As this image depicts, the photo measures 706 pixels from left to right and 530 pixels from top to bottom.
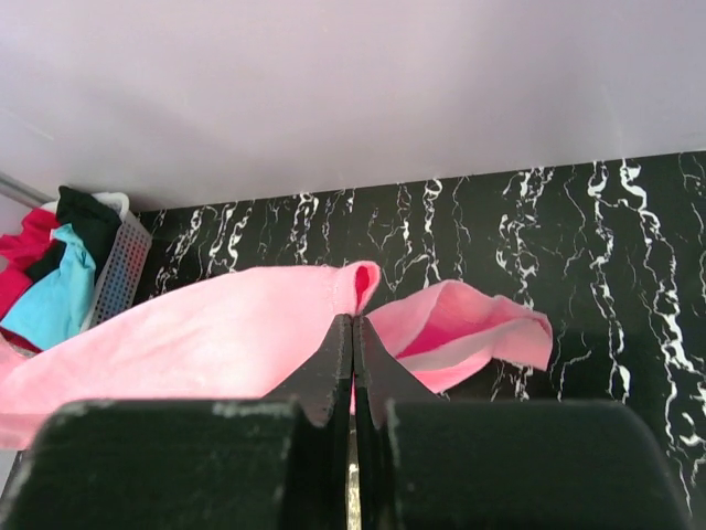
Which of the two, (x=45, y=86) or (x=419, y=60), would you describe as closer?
(x=419, y=60)

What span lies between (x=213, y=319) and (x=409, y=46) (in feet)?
1.09

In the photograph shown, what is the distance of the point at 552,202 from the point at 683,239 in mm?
152

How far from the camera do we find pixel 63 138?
65.5 cm

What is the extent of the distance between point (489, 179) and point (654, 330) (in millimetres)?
282

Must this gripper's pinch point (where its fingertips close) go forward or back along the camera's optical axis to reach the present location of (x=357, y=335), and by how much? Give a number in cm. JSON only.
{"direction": "back", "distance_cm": 2.6}

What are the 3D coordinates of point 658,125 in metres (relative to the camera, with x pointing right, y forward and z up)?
(0.349, 0.496, 0.168)

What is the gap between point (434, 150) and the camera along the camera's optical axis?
1.935ft

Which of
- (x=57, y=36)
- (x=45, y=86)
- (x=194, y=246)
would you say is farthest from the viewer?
(x=194, y=246)

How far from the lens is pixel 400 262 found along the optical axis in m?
0.62

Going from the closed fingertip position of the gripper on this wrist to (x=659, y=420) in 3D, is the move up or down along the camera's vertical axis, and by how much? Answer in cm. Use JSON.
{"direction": "down", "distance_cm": 13.6}

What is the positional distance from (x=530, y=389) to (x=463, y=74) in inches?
14.17

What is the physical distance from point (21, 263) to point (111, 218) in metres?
0.22

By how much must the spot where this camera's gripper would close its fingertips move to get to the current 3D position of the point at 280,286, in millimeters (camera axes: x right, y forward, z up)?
(-48, 133, 8)

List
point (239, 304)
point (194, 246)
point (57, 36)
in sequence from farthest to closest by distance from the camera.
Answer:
point (194, 246) > point (57, 36) > point (239, 304)

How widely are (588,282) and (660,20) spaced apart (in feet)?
0.90

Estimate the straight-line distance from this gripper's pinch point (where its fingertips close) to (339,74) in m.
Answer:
0.41

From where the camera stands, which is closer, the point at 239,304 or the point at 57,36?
the point at 239,304

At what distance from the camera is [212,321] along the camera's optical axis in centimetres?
29.3

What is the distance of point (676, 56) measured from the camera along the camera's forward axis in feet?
1.35

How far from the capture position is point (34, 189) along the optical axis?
83.6cm

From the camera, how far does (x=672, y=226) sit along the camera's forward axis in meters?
0.51

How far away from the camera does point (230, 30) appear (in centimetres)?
43.8

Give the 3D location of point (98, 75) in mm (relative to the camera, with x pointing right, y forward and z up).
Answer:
(-314, 518, 235)

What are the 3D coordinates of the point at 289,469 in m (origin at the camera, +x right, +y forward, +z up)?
(-0.006, 0.036, -0.017)

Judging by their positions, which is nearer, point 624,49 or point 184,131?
point 624,49

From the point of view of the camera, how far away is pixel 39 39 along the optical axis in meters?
0.48
